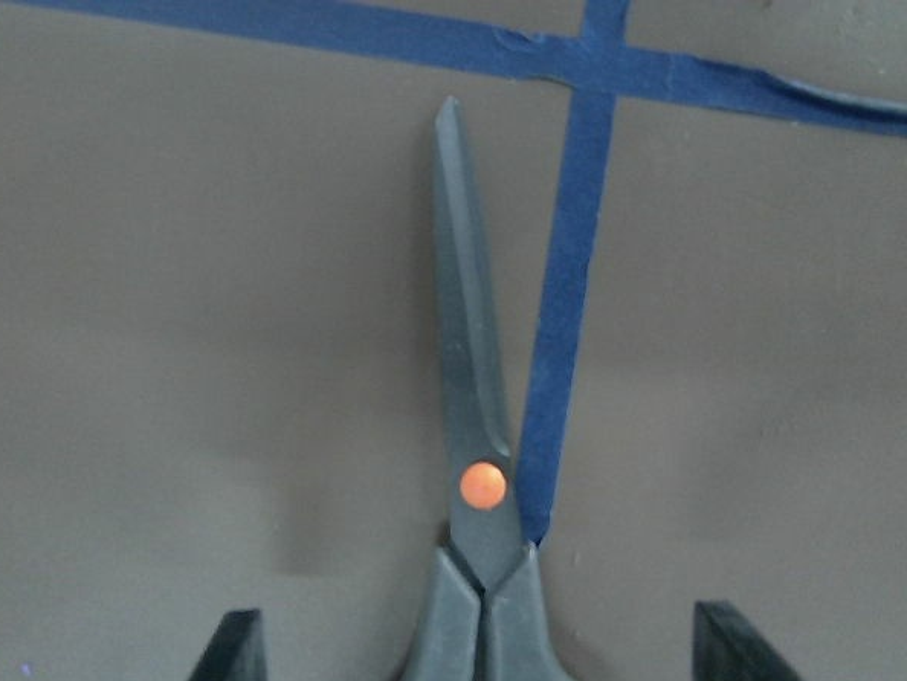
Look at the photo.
Measured at the fingertips, my distance to the scissors at column 484, row 672 is 0.01 m.
